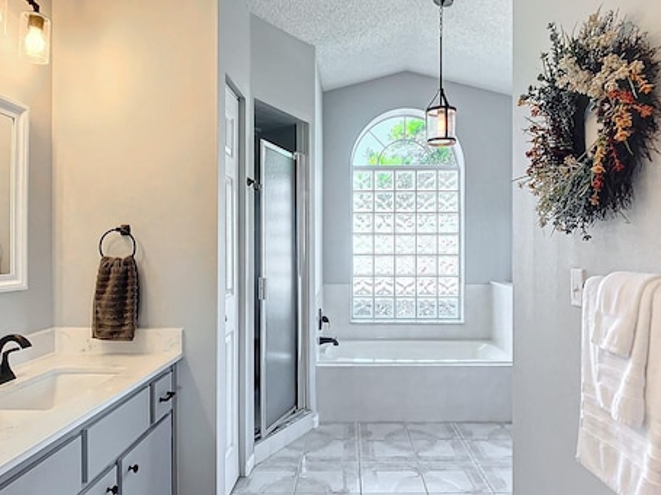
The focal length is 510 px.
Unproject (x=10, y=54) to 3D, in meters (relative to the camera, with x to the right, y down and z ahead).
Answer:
(-1.30, -0.79, 2.11)

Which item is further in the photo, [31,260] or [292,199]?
[292,199]

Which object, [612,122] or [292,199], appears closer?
[612,122]

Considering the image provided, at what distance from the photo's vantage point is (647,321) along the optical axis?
1.12m

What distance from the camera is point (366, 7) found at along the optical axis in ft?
10.7

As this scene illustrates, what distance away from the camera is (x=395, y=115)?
16.8ft

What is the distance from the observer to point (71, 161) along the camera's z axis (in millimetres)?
2437

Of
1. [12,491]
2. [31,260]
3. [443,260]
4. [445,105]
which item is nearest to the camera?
[12,491]

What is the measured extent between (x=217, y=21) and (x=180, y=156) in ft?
2.16

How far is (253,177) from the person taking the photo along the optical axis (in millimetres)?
3203

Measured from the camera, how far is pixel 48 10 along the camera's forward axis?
240 centimetres

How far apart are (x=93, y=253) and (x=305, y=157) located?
1762 millimetres

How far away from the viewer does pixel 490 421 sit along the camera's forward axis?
3893 millimetres

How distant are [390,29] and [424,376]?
2649mm

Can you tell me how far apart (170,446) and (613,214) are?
206 cm

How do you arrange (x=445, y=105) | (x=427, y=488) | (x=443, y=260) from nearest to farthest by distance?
(x=427, y=488), (x=445, y=105), (x=443, y=260)

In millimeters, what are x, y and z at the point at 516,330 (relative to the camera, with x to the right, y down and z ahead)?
(900, 399, 2420)

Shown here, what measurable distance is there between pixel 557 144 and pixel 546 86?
225mm

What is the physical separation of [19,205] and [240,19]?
1458 mm

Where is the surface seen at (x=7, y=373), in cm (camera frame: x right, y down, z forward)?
(-120, 47, 193)

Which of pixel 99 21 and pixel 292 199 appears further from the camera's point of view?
pixel 292 199

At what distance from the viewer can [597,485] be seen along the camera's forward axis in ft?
5.33

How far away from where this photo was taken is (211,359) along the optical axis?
2418 millimetres
